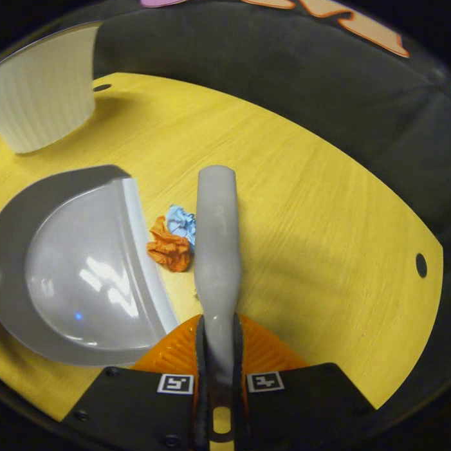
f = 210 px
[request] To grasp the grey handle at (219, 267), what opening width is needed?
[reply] 28 millimeters
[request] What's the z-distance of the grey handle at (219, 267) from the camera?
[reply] 125 millimeters
